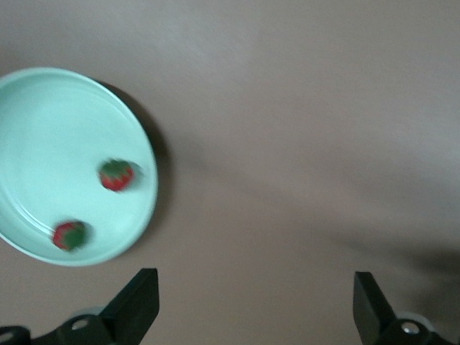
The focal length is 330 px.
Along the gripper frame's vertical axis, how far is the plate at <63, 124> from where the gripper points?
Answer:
The TCP, moving up or down in the tool frame to center on the plate at <63, 124>, needs to go 8.8 cm up.
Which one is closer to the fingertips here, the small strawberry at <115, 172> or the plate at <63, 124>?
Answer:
Of the small strawberry at <115, 172> and the plate, the one with less distance to the fingertips is the small strawberry.
